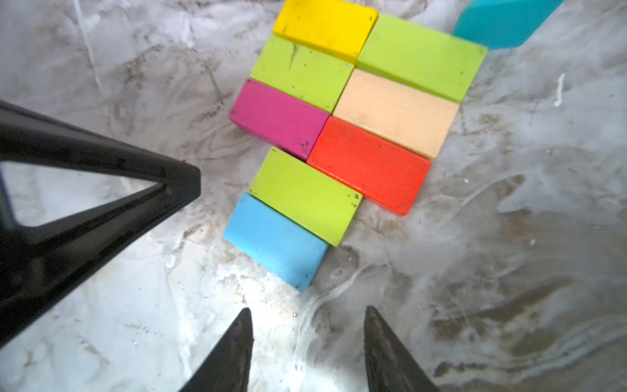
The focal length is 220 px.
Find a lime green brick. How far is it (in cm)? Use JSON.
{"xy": [303, 72], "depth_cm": 13.2}
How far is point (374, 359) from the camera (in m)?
0.08
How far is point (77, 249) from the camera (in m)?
0.08
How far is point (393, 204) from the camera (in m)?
0.11
